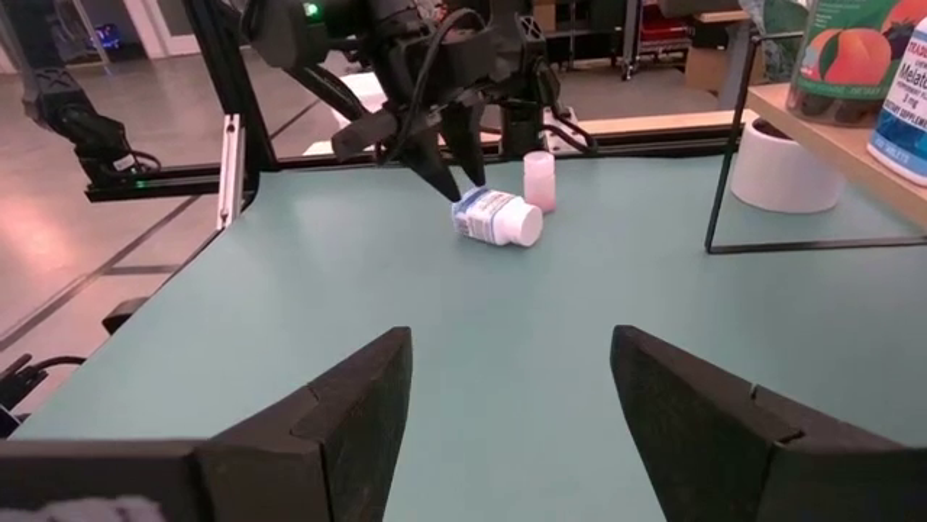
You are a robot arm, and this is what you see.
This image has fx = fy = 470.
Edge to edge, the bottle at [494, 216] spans 5 centimetres.
